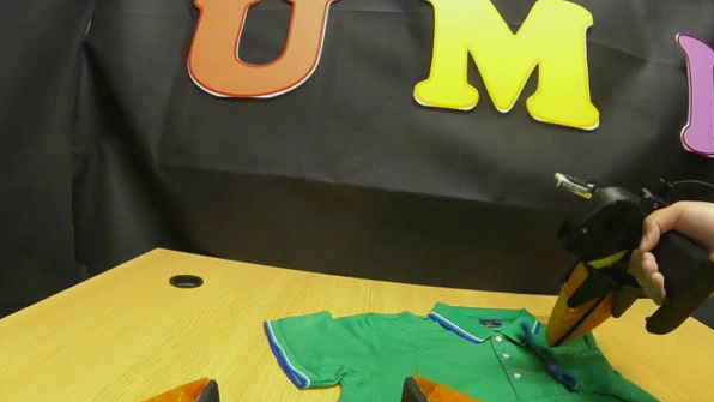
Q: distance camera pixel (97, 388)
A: Around 230 millimeters
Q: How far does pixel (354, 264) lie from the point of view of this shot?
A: Around 666 millimeters
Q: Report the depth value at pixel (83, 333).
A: Around 313 millimeters
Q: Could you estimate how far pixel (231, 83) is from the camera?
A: Around 655 millimeters
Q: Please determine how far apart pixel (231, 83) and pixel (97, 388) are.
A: Around 603 millimeters
